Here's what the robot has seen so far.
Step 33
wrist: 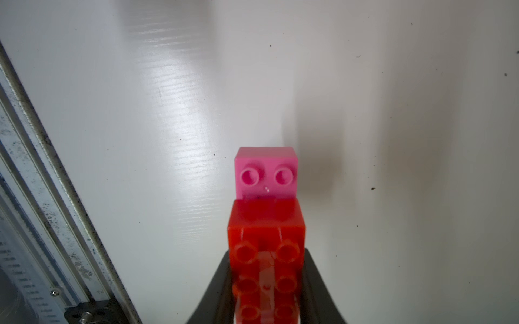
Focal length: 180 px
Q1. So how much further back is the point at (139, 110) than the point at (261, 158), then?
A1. 0.088 m

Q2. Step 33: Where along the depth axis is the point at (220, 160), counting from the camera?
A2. 0.189 m

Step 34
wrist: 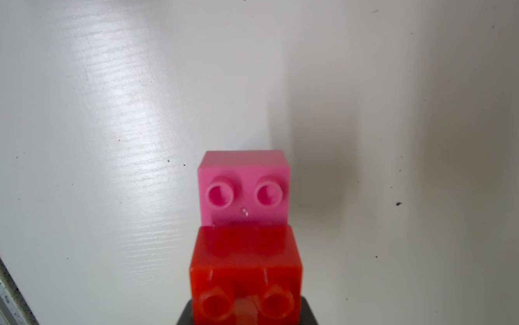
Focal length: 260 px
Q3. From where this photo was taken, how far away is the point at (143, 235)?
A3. 0.201 m

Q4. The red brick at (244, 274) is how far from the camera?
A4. 0.073 m

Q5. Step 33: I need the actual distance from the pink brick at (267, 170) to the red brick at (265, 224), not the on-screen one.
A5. 0.023 m

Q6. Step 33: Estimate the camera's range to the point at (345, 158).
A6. 0.192 m

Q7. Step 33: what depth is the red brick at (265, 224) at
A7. 0.074 m

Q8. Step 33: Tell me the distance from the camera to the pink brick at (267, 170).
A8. 0.085 m

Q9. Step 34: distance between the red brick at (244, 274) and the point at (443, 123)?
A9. 0.186 m

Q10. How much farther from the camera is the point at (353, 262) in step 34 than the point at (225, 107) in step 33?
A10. 0.055 m

